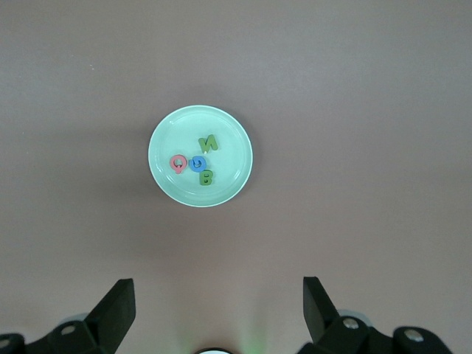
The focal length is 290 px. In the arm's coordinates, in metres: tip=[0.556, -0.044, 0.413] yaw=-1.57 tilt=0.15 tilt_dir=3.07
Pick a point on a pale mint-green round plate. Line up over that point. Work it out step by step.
Pale mint-green round plate: pixel (182, 133)
Going straight down, the gripper lands at: (232, 153)
Gap right in the picture ≈ -0.095 m
Gap up in the picture ≈ 0.041 m
Picture right, in the arm's axes = (cos(yaw), sin(yaw)) = (cos(-1.57), sin(-1.57)) = (0.001, -1.000)
Picture up, in the arm's axes = (-sin(yaw), cos(yaw)) = (1.000, 0.001)
Move = gap right · picture right + gap up · picture up = -0.095 · (0.001, -1.000) + 0.041 · (1.000, 0.001) = (0.041, 0.095) m
Goal = tip + move = (0.556, -0.044) + (0.041, 0.095) = (0.597, 0.051) m
Length of the move = √(0.041² + 0.095²) = 0.103 m
Lined up before the move (within 0.02 m)? 0.103 ≥ 0.02, so no
